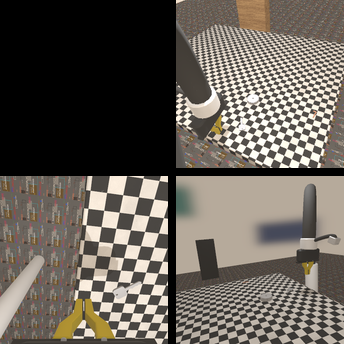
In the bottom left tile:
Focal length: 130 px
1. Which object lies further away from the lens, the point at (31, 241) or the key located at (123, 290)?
the point at (31, 241)
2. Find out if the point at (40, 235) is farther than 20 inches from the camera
yes
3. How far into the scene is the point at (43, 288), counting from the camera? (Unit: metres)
1.16 metres
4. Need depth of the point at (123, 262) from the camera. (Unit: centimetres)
23 centimetres
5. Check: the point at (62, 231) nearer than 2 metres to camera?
yes
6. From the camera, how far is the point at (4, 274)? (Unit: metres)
1.08 metres
